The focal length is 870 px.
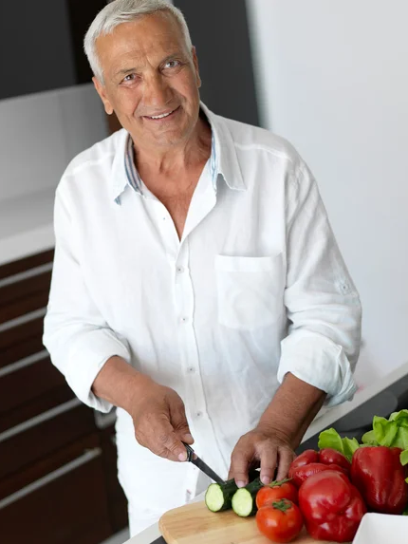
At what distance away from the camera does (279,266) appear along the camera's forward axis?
1.54 m

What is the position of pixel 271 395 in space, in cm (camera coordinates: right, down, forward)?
(13, 23, 165)

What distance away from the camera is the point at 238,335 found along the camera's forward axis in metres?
1.59

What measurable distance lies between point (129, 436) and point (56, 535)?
45.0 inches

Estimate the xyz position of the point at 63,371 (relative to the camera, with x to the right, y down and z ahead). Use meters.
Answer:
(-0.26, 0.19, 1.63)

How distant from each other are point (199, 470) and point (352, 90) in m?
1.90

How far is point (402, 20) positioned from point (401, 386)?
1.78 m

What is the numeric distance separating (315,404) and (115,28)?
2.33 ft

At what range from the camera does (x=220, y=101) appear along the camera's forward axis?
317cm

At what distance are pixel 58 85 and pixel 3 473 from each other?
4.19ft

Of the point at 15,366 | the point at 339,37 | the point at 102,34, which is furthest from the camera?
the point at 339,37

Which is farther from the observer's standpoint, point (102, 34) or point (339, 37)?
point (339, 37)

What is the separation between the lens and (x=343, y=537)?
103 cm

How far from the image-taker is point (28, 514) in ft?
8.45

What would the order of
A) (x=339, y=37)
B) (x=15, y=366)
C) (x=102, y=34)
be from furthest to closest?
(x=339, y=37) → (x=15, y=366) → (x=102, y=34)

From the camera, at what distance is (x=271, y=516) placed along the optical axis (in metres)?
1.02

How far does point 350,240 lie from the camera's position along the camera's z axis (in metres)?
3.24

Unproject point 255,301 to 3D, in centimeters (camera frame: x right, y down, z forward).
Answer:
(9, 5, 156)

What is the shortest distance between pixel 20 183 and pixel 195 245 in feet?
5.56

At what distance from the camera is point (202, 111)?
1.65m

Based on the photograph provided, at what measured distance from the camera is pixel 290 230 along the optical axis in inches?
61.1

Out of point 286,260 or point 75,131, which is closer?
point 286,260

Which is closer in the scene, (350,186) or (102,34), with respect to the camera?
(102,34)
